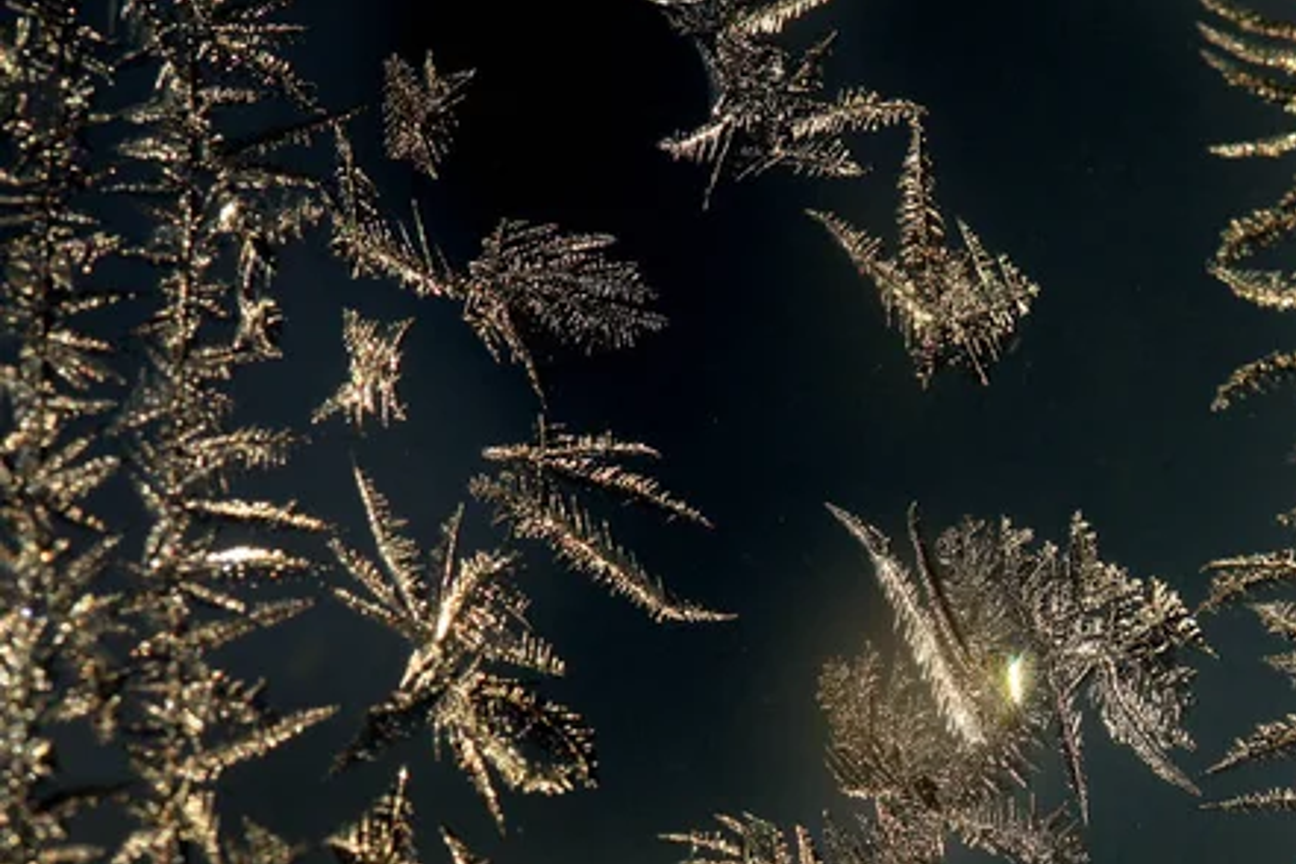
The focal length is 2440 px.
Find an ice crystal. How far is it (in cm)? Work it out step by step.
Position in the image: (462, 662)
Edge pixels: (357, 471), (548, 792)
Size in pixels = sqrt((548 - 357)**2 + (792 - 471)**2) = 374 px
Real size ~ 1.6 cm
Depth = focal length * real size / size in pixels = 2440 * 1.6 / 374 = 10.4 cm
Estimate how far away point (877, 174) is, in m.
0.109
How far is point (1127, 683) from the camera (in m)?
0.107
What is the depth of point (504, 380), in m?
0.108
